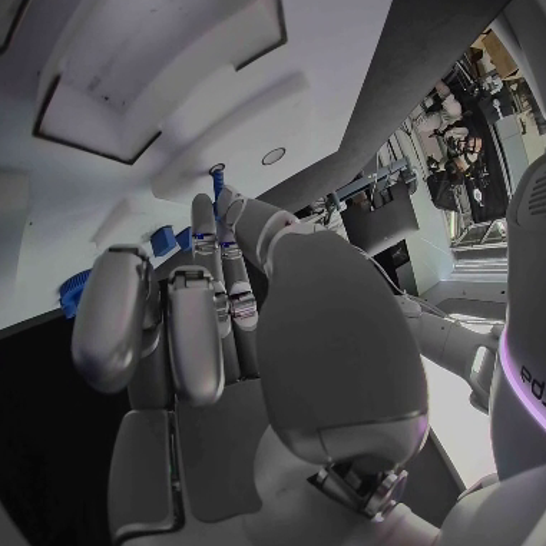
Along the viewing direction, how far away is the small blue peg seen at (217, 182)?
0.120 meters

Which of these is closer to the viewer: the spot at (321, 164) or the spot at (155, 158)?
the spot at (155, 158)

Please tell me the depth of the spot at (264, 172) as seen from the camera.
0.179 meters

